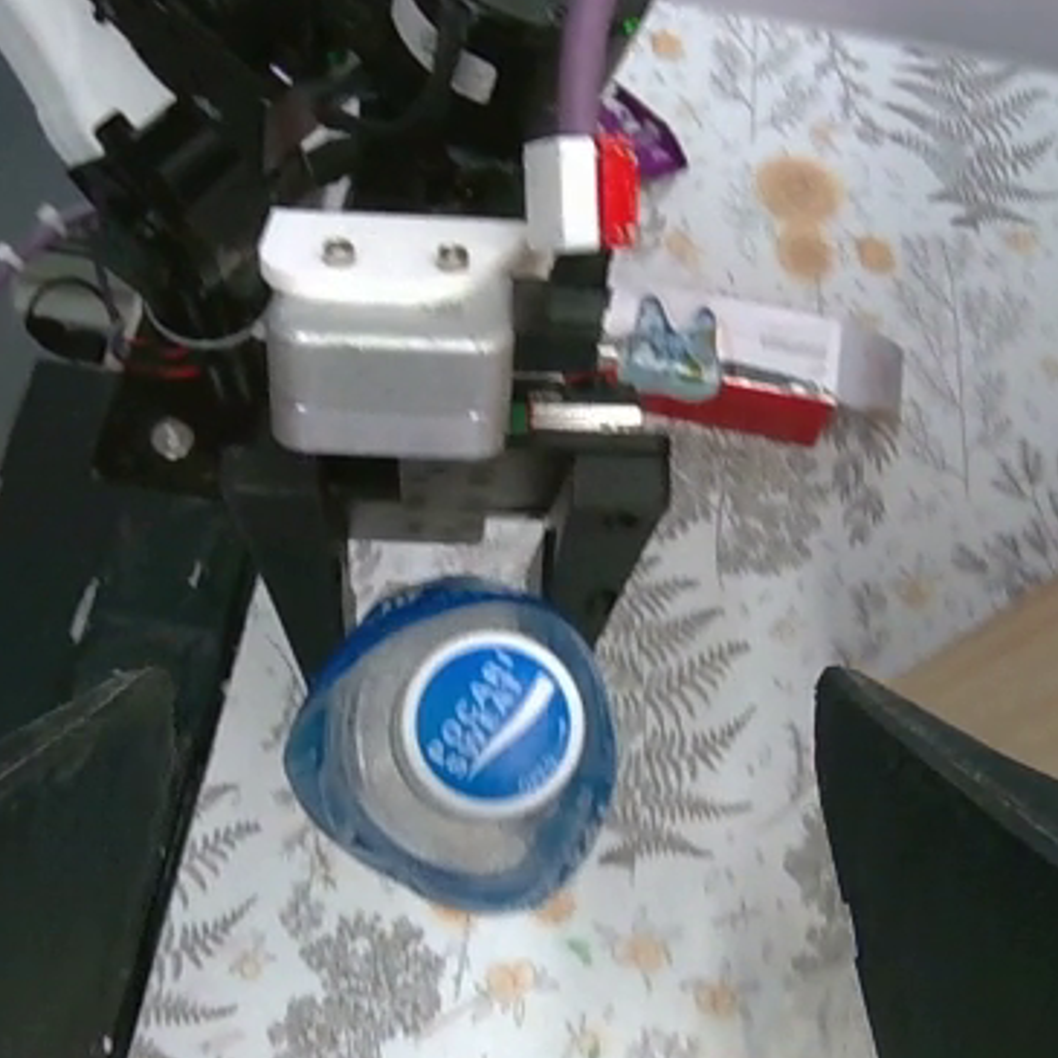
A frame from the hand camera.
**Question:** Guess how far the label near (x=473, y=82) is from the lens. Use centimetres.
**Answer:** Depth: 24.0 cm.

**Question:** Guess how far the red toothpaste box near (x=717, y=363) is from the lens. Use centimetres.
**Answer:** Depth: 52.7 cm.

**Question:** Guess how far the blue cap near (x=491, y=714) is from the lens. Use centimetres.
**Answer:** Depth: 17.7 cm.

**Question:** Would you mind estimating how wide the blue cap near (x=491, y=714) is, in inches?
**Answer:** Something like 1.1 in.

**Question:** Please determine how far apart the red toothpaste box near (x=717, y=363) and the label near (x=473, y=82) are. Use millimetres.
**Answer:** Approximately 306 mm.

